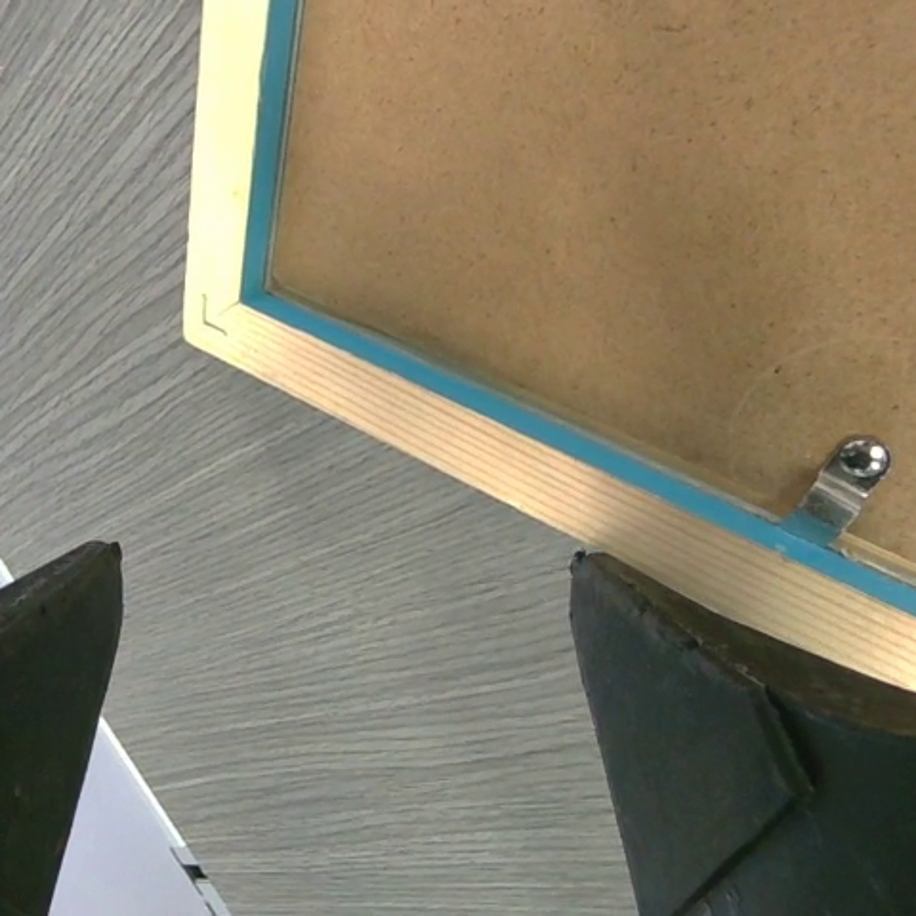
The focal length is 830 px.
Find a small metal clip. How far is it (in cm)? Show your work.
Location: (857, 466)
Edge pixels: (805, 539), (877, 439)
Size in pixels = sqrt((877 - 805)^2 + (539 - 439)^2) = 123 px
Actual size: about 2.0 cm
Distance = focal length * actual size / size in pixels = 830 * 2.0 / 123 = 13.5 cm
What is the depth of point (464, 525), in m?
0.184
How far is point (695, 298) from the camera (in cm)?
13.7
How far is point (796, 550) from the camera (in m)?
0.137
